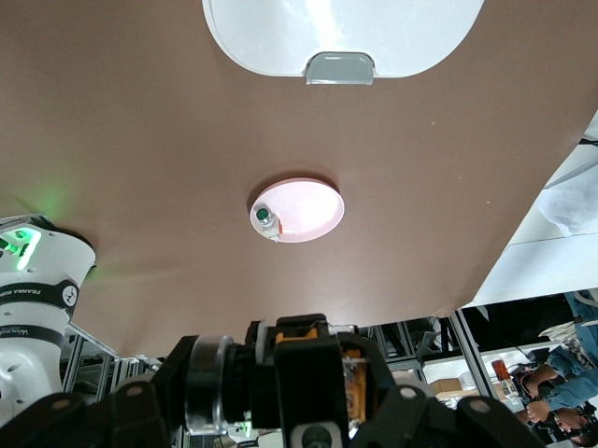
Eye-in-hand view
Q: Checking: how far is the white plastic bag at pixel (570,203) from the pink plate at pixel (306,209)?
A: approximately 24 in
